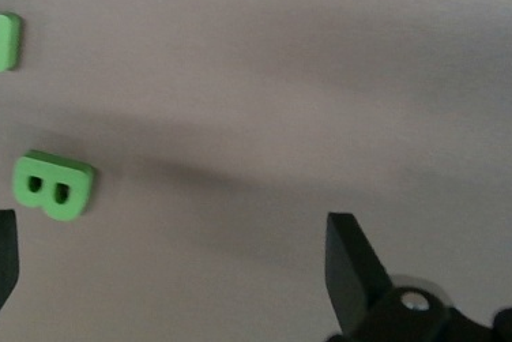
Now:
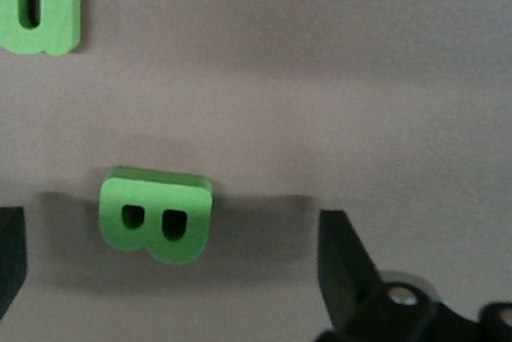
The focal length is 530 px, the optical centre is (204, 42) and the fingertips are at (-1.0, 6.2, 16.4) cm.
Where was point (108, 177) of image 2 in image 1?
[21, 156]
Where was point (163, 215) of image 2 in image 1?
[54, 186]
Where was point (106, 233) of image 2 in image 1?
[17, 193]
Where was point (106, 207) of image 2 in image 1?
[18, 175]
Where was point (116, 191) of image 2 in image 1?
[25, 166]
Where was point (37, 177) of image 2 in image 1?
out of view
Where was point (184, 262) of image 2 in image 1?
[67, 219]
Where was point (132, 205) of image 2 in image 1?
[35, 176]
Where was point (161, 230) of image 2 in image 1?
[52, 196]
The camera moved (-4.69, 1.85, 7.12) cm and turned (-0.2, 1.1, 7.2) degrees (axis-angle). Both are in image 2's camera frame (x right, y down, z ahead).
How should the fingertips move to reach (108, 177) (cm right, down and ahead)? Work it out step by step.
Same point in image 1: (21, 156)
Lens distortion: small
With the camera's turn undone = (21, 156) rotated by (0.2, -1.1, -7.2) degrees = (25, 178)
Parallax in x = 25 - 108 = -83 px
Pixels from centre = 25 - 204 = -179 px
Depth = (focal length · move right - pixels from centre · move ahead) / parallax = (530 · (-4.69) - (-179) · 7.12) / (-83) = (-2485.7 - (-1274.48)) / (-83) = -1211.22 / (-83) = 14.6 cm
Right of the camera = (x - centre x) · depth / focal length = (108 - 204) · 14.6 / 530 = -2.6 cm
Down from the camera = (y - centre y) · depth / focal length = (177 - 42) · 14.6 / 530 = 3.7 cm
From the fingertips = (right, down, depth) - fingertips = (-2.6, 3.7, 14.6) - (-1.0, 6.2, 16.4) = (-1.6, -2.5, -1.8) cm
Between the fingers? no
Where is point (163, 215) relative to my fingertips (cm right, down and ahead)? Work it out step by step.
Same point in image 1: (54, 186)
Lens distortion: small
With the camera's turn undone = (54, 186) rotated by (0.2, -1.1, -7.2) degrees = (62, 203)
Parallax in x = 62 - 163 = -101 px
Pixels from centre = 62 - 204 = -142 px
Depth = (focal length · move right - pixels from centre · move ahead) / parallax = (530 · (-4.69) - (-142) · 7.12) / (-101) = (-2485.7 - (-1011.04)) / (-101) = -1474.66 / (-101) = 14.6 cm
Right of the camera = (x - centre x) · depth / focal length = (163 - 204) · 14.6 / 530 = -1.1 cm
Down from the camera = (y - centre y) · depth / focal length = (215 - 42) · 14.6 / 530 = 4.8 cm
From the fingertips = (right, down, depth) - fingertips = (-1.1, 4.8, 14.6) - (-1.0, 6.2, 16.4) = (-0.1, -1.4, -1.8) cm
Between the fingers? maybe
